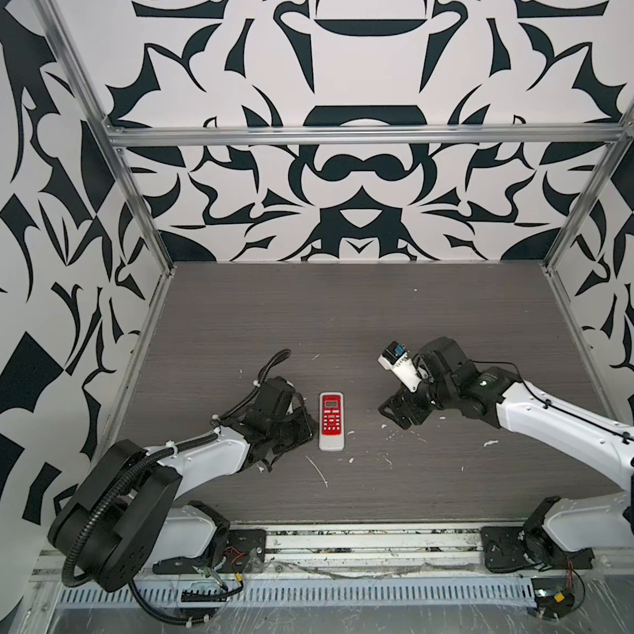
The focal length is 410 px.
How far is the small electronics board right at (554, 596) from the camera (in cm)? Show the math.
Real span ≈ 6.9 cm
Endpoints: (533, 596), (574, 596)
Span in the image = 574 - 533 = 41 px
Distance = focal length × real span / span in the image = 410 × 6.9 / 41 = 69.0 cm
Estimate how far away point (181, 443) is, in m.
0.530
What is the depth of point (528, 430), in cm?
56.3
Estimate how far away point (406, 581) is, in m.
0.729
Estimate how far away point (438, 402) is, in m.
0.700
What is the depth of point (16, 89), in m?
0.701
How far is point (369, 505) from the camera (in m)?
0.810
